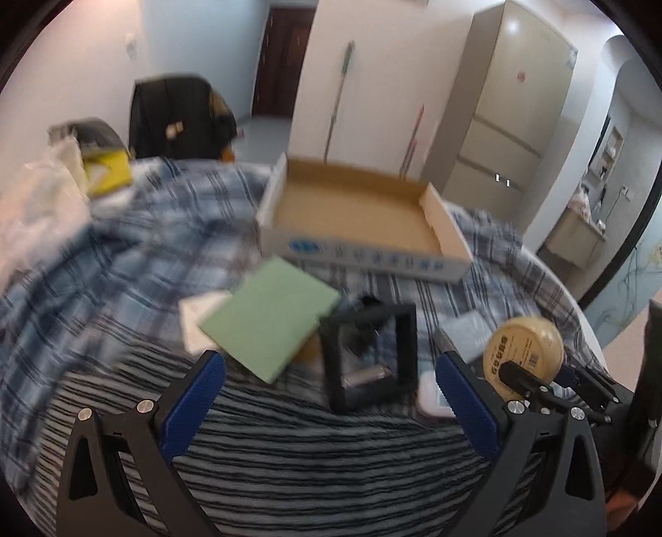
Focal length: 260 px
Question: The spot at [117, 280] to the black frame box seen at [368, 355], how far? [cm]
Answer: Approximately 24.3 centimetres

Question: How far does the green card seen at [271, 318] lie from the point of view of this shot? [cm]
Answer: Approximately 18.1 centimetres

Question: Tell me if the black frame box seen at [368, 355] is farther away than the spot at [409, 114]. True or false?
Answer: False

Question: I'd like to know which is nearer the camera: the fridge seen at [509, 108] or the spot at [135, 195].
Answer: The spot at [135, 195]

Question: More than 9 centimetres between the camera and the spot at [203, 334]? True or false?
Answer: True

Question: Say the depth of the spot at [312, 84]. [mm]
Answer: Approximately 1242 millimetres

